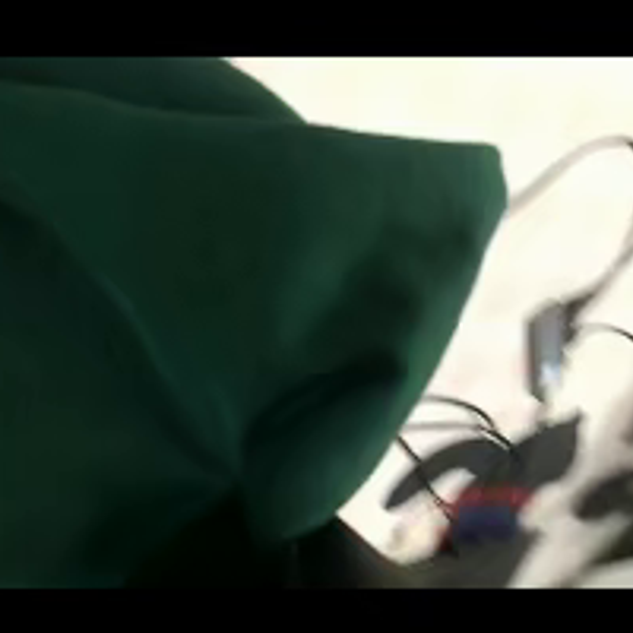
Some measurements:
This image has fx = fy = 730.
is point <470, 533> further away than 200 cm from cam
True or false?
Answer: False.
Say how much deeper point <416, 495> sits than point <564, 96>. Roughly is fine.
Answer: Point <416, 495> is farther by 13 cm.
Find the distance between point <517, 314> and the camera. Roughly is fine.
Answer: Estimated at 68 cm.
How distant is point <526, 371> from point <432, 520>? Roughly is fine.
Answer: 18 cm or so.
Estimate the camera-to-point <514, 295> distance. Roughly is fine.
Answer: About 67 cm from the camera.
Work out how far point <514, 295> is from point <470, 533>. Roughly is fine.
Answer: About 30 cm apart.
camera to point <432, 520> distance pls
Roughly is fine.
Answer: The depth is 76 cm.
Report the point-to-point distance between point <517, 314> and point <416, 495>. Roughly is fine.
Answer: It's about 20 cm.
